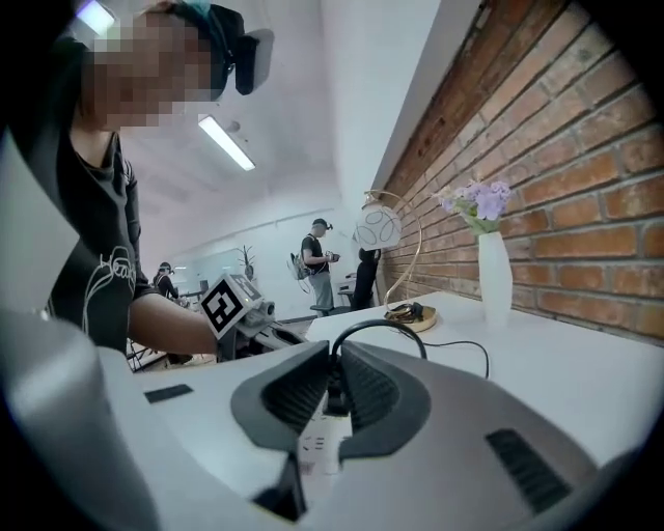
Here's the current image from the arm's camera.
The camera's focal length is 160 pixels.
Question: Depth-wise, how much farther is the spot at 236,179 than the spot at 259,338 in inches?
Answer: My estimate is 113.5 inches.

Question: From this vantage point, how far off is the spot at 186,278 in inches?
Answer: Its depth is about 123.4 inches.

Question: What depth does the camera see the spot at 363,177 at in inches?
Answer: Somewhere near 43.0 inches.

